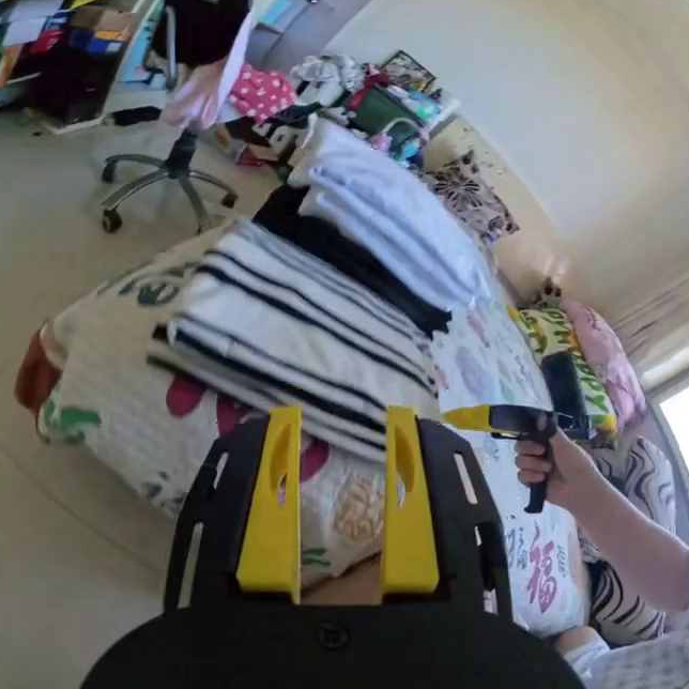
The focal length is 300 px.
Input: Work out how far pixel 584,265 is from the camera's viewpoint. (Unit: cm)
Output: 194.7 centimetres
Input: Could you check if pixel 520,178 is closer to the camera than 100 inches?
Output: yes
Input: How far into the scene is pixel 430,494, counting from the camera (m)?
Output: 0.075 metres
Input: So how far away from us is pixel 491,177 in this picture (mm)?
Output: 1820 millimetres
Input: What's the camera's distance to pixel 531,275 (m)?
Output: 2.084 metres
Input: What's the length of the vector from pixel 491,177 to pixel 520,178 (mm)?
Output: 221 millimetres
